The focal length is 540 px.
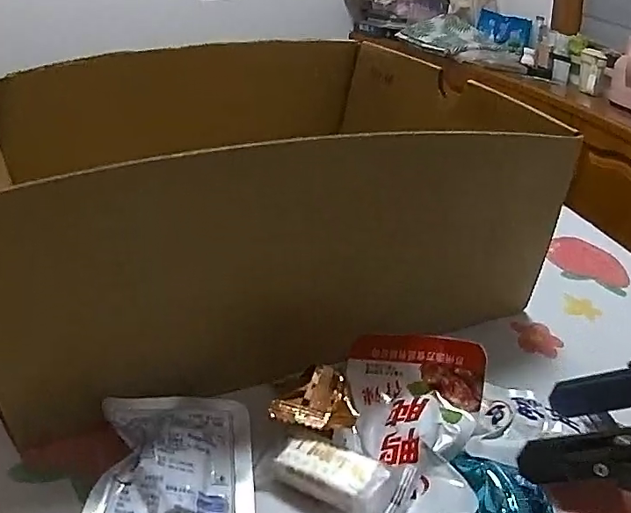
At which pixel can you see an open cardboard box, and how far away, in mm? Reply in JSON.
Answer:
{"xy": [251, 249], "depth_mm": 207}

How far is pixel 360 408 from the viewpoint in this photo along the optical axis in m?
0.24

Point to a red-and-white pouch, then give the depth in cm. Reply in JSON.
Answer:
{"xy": [405, 408], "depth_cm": 22.8}

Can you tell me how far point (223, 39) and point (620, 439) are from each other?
2.15m

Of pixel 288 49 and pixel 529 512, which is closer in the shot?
pixel 529 512

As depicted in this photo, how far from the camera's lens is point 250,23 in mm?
2058

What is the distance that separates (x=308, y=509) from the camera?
0.20 metres

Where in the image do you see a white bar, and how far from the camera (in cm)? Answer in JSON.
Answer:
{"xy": [330, 469], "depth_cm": 19.3}

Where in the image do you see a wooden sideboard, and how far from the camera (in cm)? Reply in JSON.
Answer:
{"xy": [629, 179], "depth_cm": 125.2}

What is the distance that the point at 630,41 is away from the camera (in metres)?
1.37

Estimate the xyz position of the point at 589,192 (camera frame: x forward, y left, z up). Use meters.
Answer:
(1.384, -0.767, 0.219)

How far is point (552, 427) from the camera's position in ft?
0.73

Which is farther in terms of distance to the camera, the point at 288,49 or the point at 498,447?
the point at 288,49

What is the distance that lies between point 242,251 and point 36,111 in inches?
9.56

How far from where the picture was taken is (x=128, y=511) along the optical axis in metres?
0.17

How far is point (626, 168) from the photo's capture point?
125.8cm

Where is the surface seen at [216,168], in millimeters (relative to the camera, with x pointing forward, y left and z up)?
(182, 33, 31)

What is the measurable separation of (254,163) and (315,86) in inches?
11.03

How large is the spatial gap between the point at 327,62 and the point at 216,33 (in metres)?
1.78

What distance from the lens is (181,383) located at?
22.9cm

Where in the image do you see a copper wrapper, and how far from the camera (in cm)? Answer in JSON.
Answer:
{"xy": [313, 399], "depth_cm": 21.5}

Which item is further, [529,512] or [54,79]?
[54,79]
